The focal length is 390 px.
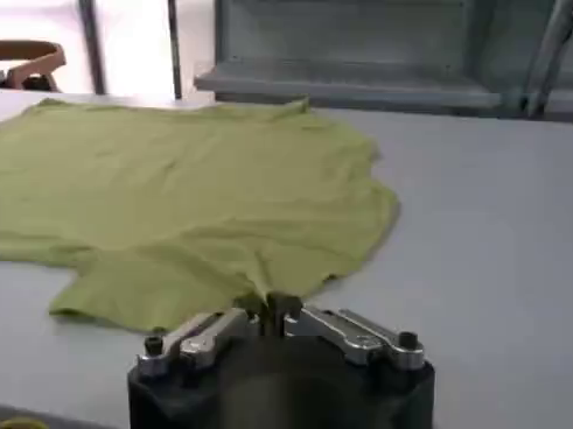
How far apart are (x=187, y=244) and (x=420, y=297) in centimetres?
16.3

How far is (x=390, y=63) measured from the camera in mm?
1475

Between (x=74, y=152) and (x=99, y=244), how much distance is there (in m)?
0.220

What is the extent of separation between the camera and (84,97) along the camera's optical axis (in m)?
0.682

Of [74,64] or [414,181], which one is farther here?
[74,64]

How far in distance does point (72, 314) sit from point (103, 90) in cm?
196.6

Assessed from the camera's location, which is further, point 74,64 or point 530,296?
point 74,64

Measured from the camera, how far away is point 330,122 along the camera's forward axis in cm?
57.6

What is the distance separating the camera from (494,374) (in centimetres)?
20.1

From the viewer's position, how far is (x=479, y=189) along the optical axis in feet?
1.332

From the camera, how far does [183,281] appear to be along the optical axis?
0.246 m

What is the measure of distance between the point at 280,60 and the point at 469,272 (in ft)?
4.488

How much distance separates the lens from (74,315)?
218 millimetres

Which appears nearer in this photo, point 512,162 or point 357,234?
point 357,234

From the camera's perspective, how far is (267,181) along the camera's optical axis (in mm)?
393

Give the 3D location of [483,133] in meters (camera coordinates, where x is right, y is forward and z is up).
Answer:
(0.284, 0.581, 0.117)

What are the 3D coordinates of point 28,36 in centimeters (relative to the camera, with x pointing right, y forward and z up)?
(-127.8, 182.5, 88.2)

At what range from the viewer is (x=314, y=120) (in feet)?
1.936

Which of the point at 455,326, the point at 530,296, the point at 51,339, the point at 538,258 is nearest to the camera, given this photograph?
the point at 51,339

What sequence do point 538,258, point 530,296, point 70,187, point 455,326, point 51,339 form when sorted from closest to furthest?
point 51,339, point 455,326, point 530,296, point 538,258, point 70,187

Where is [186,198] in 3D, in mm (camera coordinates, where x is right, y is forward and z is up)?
(-93, 353, 14)

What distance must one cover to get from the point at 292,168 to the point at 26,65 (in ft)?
4.958

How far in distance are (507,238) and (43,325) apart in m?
0.338
